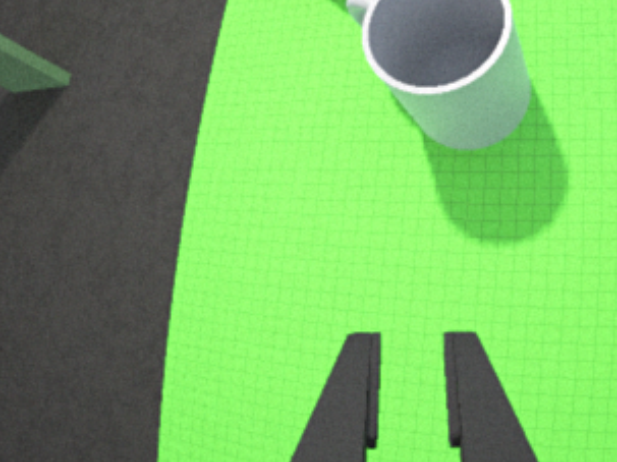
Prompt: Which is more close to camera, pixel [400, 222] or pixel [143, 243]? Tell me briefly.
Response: Pixel [400, 222], it seems.

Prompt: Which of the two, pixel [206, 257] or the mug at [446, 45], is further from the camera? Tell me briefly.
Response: Pixel [206, 257] is deeper.

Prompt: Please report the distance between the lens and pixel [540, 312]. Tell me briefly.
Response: It's about 32.0 cm away.

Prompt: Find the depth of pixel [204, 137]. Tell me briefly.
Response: It's 45.1 cm away.

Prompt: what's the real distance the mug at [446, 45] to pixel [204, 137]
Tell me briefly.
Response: They're about 19.8 cm apart.

